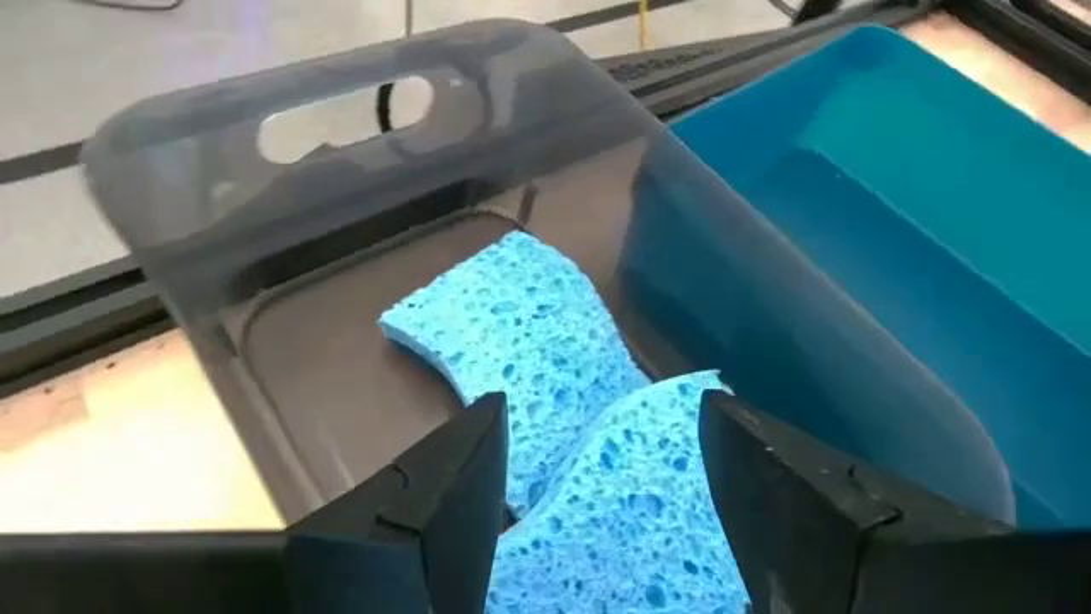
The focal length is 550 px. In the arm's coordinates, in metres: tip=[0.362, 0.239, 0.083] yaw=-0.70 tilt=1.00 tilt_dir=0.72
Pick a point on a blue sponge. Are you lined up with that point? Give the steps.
Blue sponge: at (640, 512)
Where the gripper would land if lowered vertically: (555, 478)
Offset right in the image ≈ 0.023 m
Offset up in the image ≈ -0.007 m
Image right, in the arm's axes = (cos(yaw), sin(yaw)) = (cos(-0.70), sin(-0.70)) = (0.765, -0.644)
Image up, in the arm's axes = (-sin(yaw), cos(yaw)) = (0.644, 0.765)
Move = offset right × image right + offset up × image up = 0.023 × (0.765, -0.644) + (-0.007) × (0.644, 0.765) = (0.013, -0.020) m
Goal = tip + move = (0.362, 0.239) + (0.013, -0.020) = (0.375, 0.219) m
Distance to move = √(0.013² + (-0.020)²) = 0.024 m
Lined up (within 0.02 m)? 0.024 ≥ 0.02, so no
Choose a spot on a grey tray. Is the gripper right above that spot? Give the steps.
Grey tray: at (324, 103)
Where the gripper would land if lowered vertically: (555, 478)
Offset right in the image ≈ -0.077 m
Offset up in the image ≈ 0.097 m
Image right, in the arm's axes = (cos(yaw), sin(yaw)) = (cos(-0.70), sin(-0.70)) = (0.765, -0.644)
Image up, in the arm's axes = (-sin(yaw), cos(yaw)) = (0.644, 0.765)
Move = offset right × image right + offset up × image up = -0.077 × (0.765, -0.644) + 0.097 × (0.644, 0.765) = (0.004, 0.124) m
Goal = tip + move = (0.362, 0.239) + (0.004, 0.124) = (0.366, 0.363) m
Distance to move = √(0.004² + 0.124²) = 0.124 m
Lined up (within 0.02 m)? 0.124 ≥ 0.02, so no
